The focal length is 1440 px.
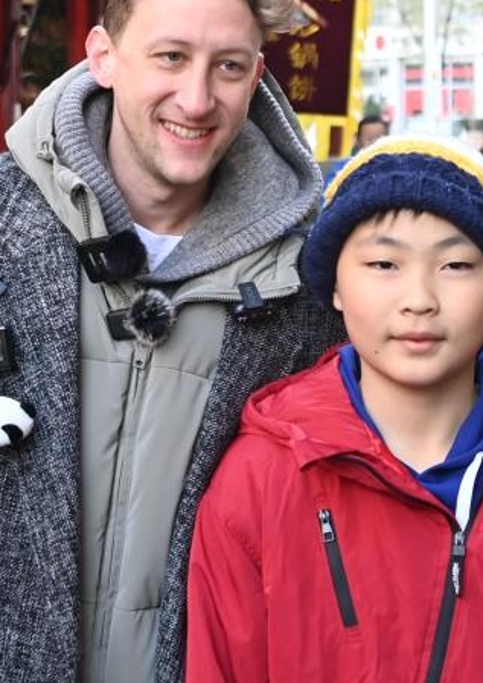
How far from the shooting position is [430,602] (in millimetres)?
1652

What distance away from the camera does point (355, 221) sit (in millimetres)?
1766

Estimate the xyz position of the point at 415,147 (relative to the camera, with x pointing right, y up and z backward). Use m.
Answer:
(0.22, 0.24, -1.78)

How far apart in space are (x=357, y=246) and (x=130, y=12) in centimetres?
53

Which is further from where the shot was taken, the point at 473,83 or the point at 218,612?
the point at 473,83

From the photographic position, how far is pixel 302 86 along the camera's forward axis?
10.8m

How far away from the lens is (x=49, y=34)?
31.7ft

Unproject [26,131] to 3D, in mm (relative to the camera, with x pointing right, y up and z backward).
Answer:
(-309, 302, -2069)

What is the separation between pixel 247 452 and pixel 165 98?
20.5 inches

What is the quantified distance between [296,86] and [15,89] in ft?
10.4

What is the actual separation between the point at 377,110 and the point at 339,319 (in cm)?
3104

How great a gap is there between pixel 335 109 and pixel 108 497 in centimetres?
916

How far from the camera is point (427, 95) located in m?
39.8

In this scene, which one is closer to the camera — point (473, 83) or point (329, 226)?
point (329, 226)

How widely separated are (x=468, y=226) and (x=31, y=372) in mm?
626

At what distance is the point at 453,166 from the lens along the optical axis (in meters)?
1.75

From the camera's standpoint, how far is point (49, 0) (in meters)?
9.52

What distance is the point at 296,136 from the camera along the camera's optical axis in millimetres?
2253

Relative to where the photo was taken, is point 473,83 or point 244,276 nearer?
point 244,276

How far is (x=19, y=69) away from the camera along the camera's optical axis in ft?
26.7

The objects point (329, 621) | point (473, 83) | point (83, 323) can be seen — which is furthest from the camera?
point (473, 83)

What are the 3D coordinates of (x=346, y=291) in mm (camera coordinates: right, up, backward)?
(129, 61, -1770)

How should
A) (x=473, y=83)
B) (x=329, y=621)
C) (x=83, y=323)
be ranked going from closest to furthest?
(x=329, y=621), (x=83, y=323), (x=473, y=83)
